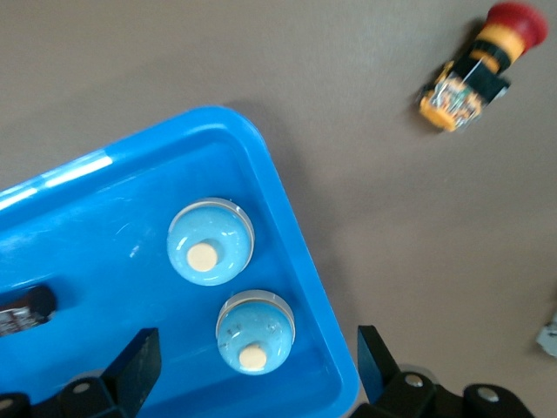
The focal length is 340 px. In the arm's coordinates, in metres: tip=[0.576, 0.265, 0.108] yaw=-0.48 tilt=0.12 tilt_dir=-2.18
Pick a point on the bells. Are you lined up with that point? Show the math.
Bells: pixel (210, 243)
Spot straight below the gripper: (267, 252)
Gap right in the image ~ -0.037 m
Gap up in the image ~ 0.021 m
Image right, in the arm's axes = (cos(yaw), sin(yaw)) = (cos(-0.48), sin(-0.48)) = (0.887, -0.462)
Image up, in the arm's axes = (-sin(yaw), cos(yaw)) = (0.462, 0.887)
Move = gap right * image right + gap up * image up = -0.037 * (0.887, -0.462) + 0.021 * (0.462, 0.887) = (-0.023, 0.036) m
New position = tip + move = (0.576, 0.265) + (-0.023, 0.036) = (0.553, 0.301) m
Length of the move = sqrt((-0.023)**2 + 0.036**2) = 0.043 m
Lined up (within 0.02 m)? 0.043 >= 0.02, so no
